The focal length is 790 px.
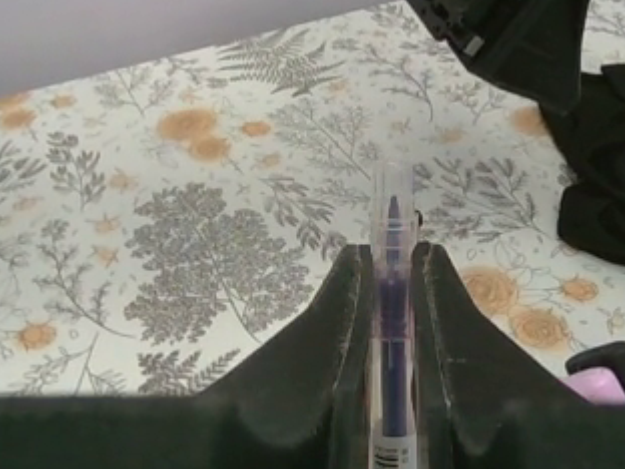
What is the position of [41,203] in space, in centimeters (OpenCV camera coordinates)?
(-18.2, -2.2, 55.5)

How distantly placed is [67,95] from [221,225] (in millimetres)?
235

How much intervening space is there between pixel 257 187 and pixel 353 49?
0.667 ft

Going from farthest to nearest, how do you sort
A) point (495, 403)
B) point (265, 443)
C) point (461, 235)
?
point (461, 235)
point (495, 403)
point (265, 443)

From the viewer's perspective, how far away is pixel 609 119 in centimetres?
52.1

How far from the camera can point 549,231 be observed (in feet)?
1.561

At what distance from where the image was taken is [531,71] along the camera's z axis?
0.368 metres

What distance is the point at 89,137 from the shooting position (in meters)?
0.614

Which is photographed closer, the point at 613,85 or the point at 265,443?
the point at 265,443

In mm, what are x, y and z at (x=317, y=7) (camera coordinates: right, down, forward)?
(5, -227, 773)

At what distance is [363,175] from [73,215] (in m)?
0.194

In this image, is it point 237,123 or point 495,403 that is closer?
point 495,403

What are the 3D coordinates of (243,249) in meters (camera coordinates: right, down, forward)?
(-0.041, 0.008, 0.496)

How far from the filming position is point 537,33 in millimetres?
353

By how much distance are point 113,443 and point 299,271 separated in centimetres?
44.1

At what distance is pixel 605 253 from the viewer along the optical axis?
17.36 inches

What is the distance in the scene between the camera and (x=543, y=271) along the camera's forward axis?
0.452 m

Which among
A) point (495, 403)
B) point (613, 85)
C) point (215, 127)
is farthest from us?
point (215, 127)

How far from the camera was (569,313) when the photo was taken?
0.426m

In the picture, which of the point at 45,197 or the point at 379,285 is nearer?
the point at 379,285

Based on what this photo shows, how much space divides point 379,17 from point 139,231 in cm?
33.2

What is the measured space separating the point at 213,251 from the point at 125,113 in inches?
7.64

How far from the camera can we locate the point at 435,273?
124 mm
